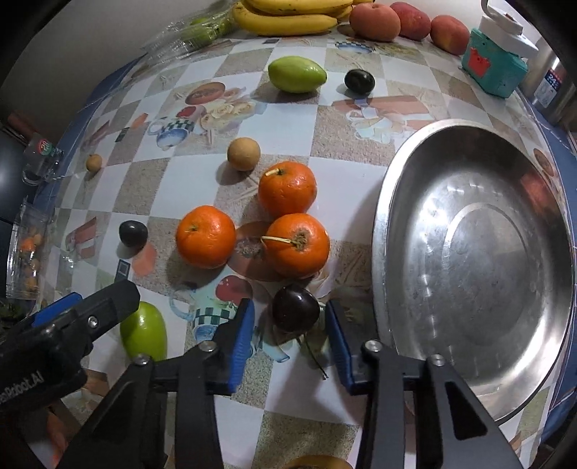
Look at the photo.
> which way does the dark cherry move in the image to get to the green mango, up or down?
up
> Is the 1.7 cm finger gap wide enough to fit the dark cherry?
no
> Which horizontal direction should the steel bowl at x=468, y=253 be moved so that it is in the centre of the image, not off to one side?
left
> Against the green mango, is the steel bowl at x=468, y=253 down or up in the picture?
down
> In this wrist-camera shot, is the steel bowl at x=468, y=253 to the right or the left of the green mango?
right
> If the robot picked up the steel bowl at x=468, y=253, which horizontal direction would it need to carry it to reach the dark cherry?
left
